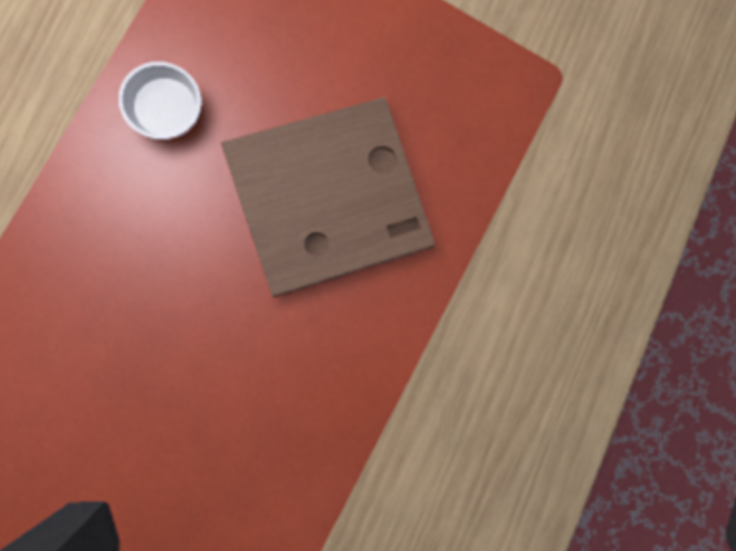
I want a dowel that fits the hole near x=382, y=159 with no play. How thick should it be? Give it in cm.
1.9 centimeters

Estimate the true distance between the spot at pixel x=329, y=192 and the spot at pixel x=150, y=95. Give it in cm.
13.3 centimeters

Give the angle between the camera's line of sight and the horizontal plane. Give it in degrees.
81 degrees

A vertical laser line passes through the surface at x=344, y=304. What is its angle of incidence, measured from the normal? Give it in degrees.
0 degrees

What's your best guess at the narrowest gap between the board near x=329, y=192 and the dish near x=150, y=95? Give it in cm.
1.9 centimeters

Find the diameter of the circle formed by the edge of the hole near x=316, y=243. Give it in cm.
1.6 centimeters

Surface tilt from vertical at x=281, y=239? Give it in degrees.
90 degrees

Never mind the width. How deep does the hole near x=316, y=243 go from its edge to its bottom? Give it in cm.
0.8 centimeters

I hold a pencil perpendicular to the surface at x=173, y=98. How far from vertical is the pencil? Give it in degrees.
0 degrees

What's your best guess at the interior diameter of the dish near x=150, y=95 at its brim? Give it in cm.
4.6 centimeters

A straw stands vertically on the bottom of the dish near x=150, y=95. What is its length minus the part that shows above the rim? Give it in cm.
1.0 centimeters

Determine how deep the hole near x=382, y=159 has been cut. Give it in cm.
0.6 centimeters

